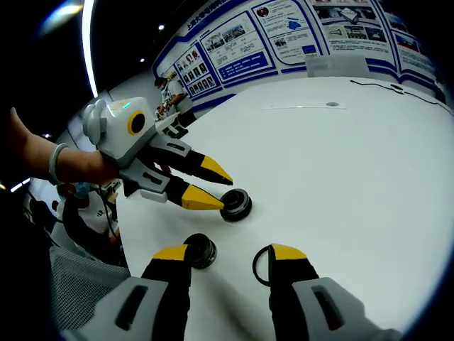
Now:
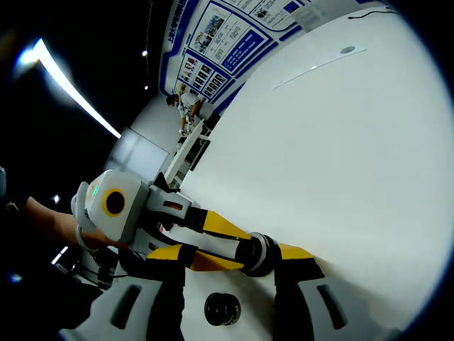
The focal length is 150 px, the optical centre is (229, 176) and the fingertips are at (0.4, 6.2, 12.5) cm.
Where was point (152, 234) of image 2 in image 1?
[148, 166]
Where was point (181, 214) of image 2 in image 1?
[183, 153]
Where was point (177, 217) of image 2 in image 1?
[179, 154]
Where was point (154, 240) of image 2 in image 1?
[150, 171]
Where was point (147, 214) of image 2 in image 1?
[149, 149]
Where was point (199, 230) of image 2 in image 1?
[191, 172]
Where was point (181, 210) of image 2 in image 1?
[183, 151]
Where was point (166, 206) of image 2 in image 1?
[169, 146]
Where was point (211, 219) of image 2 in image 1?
[207, 161]
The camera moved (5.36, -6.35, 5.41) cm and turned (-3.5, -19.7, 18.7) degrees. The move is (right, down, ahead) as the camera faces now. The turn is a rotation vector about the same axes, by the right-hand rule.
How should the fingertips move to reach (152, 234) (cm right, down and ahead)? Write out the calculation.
In image 1: (148, 166)
Lens distortion: too large to triangulate
Depth by eye: about 13.7 cm
Right of the camera: about -8.3 cm
Down from the camera: about 6.3 cm
From the fingertips = (right, down, depth) - fingertips = (-8.3, 6.3, 13.7) - (0.4, 6.2, 12.5) = (-8.7, 0.1, 1.2) cm
Between the fingers? no
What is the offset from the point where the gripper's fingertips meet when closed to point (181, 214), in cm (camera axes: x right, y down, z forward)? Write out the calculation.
In image 1: (183, 153)
Lens distortion: small
Corrected for the turn = (183, 153) rotated by (3.5, 19.7, -18.7) degrees = (229, 152)
Parallax in y = 152 - 214 = -62 px
Pixels from centre = 152 - 176 = -24 px
Depth = (focal length * move down - pixels from centre * move ahead) / parallax = (150 * (-6.35) - (-24) * 5.41) / (-62) = (-952.5 - (-129.84)) / (-62) = -822.66 / (-62) = 13.3 cm
Right of the camera: about -4.5 cm
Down from the camera: about 3.6 cm
From the fingertips = (right, down, depth) - fingertips = (-4.5, 3.6, 13.3) - (0.4, 6.2, 12.5) = (-4.9, -2.6, 0.8) cm
Between the fingers? no
